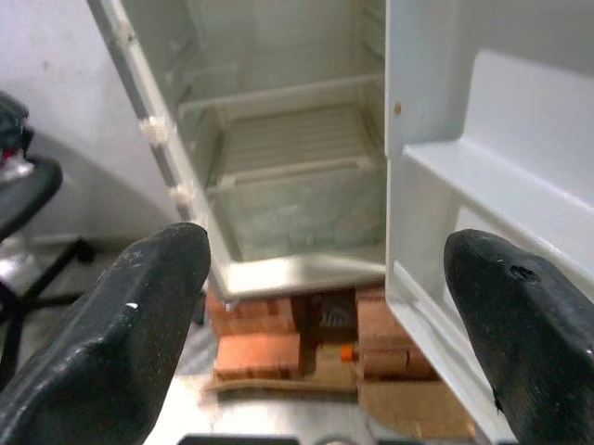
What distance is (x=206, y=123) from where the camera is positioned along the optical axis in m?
0.782

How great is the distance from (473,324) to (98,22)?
1.870 ft

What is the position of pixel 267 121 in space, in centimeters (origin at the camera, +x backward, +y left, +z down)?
(-89.1, 6.8, -23.7)

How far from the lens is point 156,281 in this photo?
69 millimetres

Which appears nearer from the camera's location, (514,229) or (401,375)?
(514,229)

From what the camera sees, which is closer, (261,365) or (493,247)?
(493,247)

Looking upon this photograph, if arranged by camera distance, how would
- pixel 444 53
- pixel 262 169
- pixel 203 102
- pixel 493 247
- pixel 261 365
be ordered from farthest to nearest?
pixel 261 365 → pixel 262 169 → pixel 203 102 → pixel 444 53 → pixel 493 247

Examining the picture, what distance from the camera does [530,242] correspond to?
37.2 centimetres

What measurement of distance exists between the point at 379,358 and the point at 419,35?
625 millimetres

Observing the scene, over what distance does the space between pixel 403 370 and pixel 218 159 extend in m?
0.595

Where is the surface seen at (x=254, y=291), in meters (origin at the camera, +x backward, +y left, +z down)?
(-0.829, 0.092, 0.152)

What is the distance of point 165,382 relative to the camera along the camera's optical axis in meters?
0.076

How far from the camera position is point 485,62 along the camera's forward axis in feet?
1.348

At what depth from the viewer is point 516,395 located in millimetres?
71

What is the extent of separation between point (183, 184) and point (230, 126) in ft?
1.025

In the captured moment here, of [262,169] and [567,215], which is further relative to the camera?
[262,169]

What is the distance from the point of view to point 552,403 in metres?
0.062

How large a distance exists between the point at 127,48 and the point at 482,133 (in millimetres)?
470

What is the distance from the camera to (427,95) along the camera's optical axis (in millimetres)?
442

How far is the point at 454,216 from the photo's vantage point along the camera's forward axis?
1.658 ft

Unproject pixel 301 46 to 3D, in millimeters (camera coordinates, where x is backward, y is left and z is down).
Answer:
(-825, -10, -386)

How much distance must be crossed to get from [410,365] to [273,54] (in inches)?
29.06

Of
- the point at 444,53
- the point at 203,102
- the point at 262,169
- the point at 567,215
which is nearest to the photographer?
the point at 567,215
